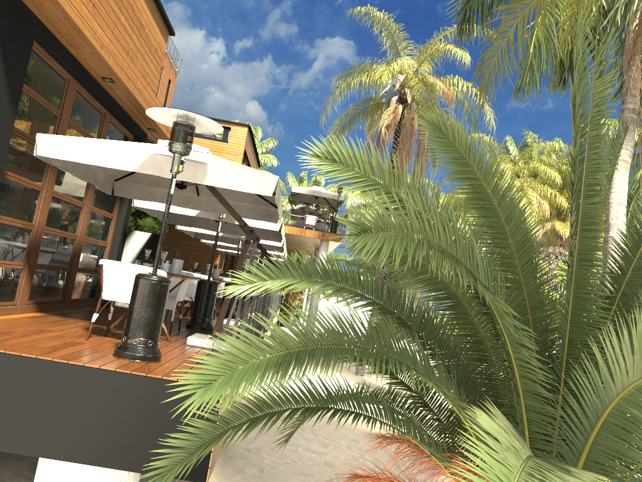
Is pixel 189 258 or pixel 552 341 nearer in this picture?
pixel 552 341

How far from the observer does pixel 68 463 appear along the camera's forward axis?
4.23 meters

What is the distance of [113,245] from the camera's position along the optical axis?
9072 mm

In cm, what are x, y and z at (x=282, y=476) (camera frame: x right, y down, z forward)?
(-54, 343, 777)

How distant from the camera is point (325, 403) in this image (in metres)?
3.69

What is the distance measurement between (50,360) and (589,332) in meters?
3.77

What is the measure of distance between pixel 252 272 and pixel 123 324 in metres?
3.39

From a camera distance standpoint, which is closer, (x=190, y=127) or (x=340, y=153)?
(x=340, y=153)

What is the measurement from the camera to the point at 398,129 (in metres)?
20.2

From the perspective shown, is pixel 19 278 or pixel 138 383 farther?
pixel 19 278

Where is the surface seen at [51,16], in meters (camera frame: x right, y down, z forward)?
(-2.59, -2.05, 5.33)

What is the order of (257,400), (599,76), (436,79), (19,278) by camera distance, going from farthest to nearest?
1. (436,79)
2. (19,278)
3. (257,400)
4. (599,76)

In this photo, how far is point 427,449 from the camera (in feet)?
11.9

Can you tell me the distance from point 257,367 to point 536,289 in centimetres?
232

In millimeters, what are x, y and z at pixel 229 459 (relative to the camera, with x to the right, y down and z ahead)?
(-1335, 3321, 8079)

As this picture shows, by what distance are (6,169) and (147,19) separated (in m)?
3.94

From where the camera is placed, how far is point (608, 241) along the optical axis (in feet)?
33.8

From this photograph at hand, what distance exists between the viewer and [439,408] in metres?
4.36

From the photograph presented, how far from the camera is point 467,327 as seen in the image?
453 centimetres

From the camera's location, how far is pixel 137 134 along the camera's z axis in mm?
9065

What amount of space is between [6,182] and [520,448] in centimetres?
535

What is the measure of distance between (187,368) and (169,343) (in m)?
1.42

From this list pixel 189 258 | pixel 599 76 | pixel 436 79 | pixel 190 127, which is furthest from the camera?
pixel 189 258
